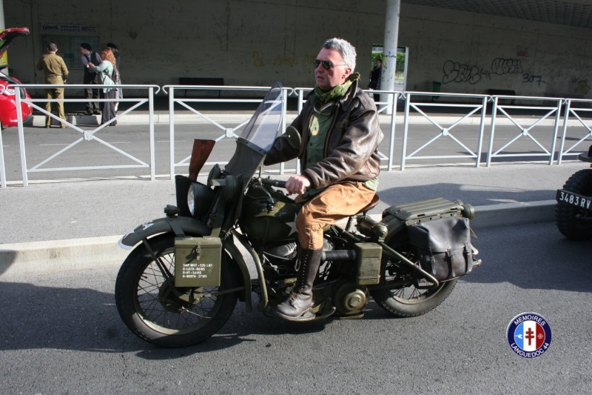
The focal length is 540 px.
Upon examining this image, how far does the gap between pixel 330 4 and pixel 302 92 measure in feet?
59.9

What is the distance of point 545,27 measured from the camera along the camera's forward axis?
30.7 metres

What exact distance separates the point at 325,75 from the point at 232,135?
4.89 m

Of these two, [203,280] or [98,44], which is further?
[98,44]

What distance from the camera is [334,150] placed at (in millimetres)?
3398

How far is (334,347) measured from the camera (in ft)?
12.1

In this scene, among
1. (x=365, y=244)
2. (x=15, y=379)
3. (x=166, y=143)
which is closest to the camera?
(x=15, y=379)

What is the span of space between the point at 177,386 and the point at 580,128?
62.7ft

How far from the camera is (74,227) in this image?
5387 mm

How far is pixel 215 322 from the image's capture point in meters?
3.57

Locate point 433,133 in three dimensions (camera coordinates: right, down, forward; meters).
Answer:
(3.96, -1.83, 15.71)

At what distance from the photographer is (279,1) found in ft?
77.6

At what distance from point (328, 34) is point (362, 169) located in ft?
75.2

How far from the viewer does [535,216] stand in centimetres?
686

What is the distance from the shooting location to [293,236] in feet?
11.6

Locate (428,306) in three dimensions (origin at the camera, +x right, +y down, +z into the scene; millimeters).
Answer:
(1015, 831, 4164)

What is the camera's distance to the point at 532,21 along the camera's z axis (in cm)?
3006

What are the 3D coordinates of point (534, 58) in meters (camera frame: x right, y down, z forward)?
(13.61, -7.93, 31.08)

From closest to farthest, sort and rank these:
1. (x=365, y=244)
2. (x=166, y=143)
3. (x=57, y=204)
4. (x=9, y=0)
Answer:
(x=365, y=244)
(x=57, y=204)
(x=166, y=143)
(x=9, y=0)

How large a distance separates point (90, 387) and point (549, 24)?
1320 inches

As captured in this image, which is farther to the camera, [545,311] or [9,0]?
[9,0]

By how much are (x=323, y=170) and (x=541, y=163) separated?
834 centimetres

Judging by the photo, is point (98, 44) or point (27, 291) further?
point (98, 44)
